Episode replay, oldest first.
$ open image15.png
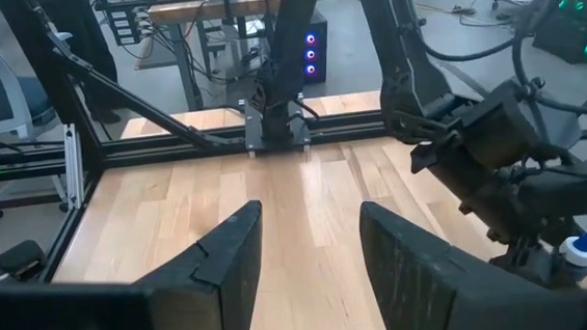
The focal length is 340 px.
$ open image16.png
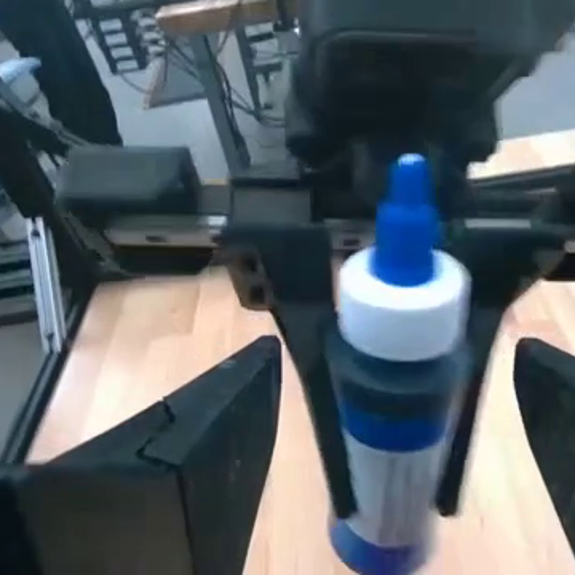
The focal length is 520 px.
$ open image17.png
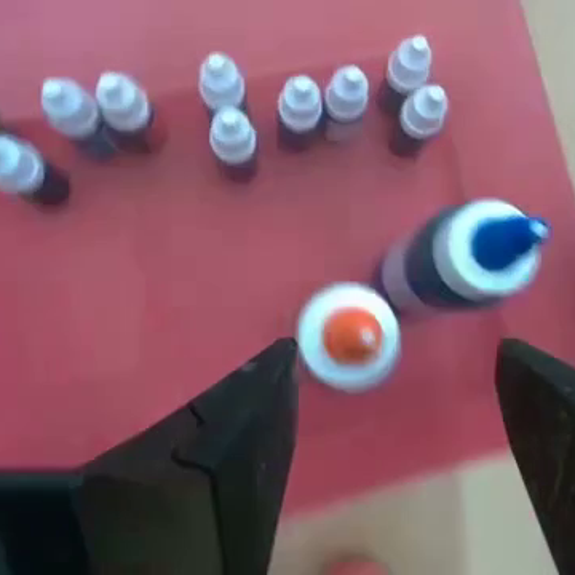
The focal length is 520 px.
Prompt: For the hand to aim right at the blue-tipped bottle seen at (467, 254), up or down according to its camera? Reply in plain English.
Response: Shift up.

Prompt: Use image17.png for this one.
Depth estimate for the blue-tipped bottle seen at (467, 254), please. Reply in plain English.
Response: About 146 millimeters.

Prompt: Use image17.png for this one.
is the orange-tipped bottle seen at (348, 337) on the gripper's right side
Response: No

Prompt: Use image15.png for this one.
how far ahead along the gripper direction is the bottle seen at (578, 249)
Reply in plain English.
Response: 197 millimeters.

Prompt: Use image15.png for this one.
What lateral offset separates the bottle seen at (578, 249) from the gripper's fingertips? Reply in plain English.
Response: Around 301 millimeters right.

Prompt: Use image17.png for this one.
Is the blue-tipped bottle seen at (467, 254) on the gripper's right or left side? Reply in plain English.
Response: Easy: right.

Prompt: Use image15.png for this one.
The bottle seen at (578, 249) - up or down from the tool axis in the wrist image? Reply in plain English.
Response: The gripper should go down.

